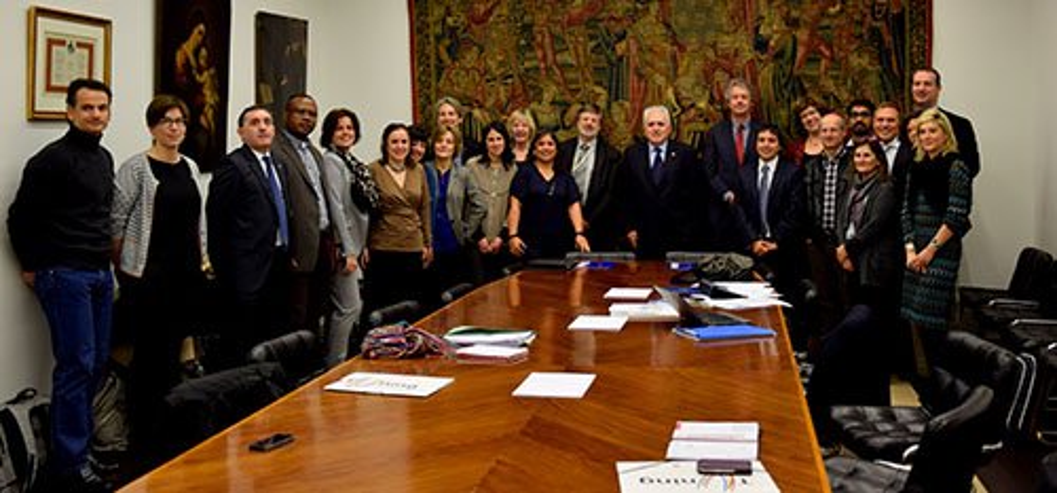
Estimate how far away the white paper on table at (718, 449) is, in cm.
195.2
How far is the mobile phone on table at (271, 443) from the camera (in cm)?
207.6
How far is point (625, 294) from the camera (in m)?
4.320
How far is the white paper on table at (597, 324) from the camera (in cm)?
352.6
